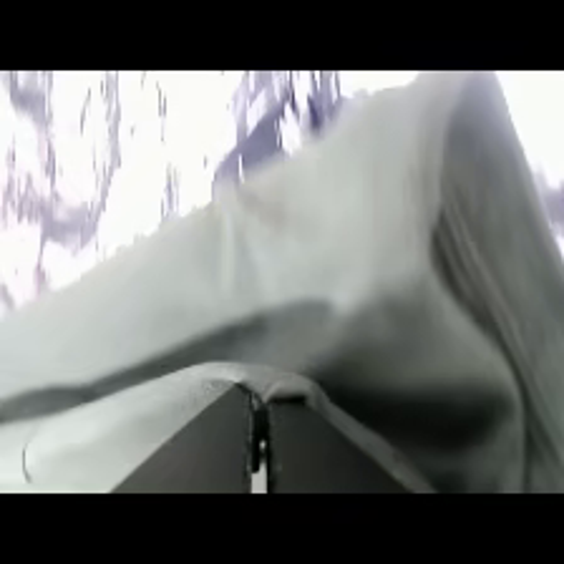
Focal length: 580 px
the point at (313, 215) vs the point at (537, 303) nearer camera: the point at (537, 303)
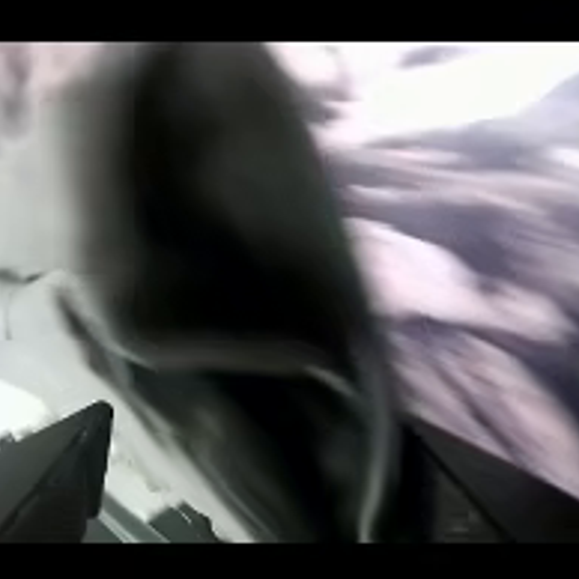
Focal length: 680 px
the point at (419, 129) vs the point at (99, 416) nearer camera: the point at (419, 129)
